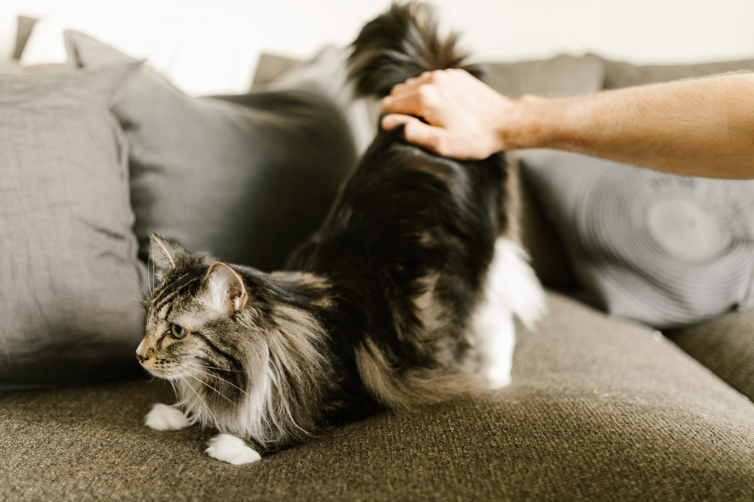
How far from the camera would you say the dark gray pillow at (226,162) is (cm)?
approximately 71.3 cm

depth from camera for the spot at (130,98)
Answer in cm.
approximately 65.5 cm

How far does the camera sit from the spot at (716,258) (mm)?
approximately 760 mm

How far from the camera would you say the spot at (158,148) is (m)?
approximately 0.675 m

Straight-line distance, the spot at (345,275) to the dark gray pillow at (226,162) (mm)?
approximately 256 mm

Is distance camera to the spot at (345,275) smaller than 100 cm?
yes

